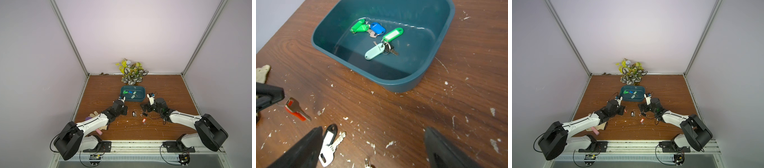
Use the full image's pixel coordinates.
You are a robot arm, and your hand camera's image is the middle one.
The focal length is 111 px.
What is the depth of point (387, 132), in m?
0.17
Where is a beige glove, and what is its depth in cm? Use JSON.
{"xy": [259, 73], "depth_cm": 37.5}
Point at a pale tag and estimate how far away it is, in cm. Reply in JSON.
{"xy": [374, 51], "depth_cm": 24.3}
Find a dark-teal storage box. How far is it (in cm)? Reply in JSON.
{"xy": [394, 85], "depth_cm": 13.4}
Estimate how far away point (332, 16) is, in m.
0.27
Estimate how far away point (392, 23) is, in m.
0.27
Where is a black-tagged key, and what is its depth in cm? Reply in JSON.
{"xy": [330, 140], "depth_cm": 19.2}
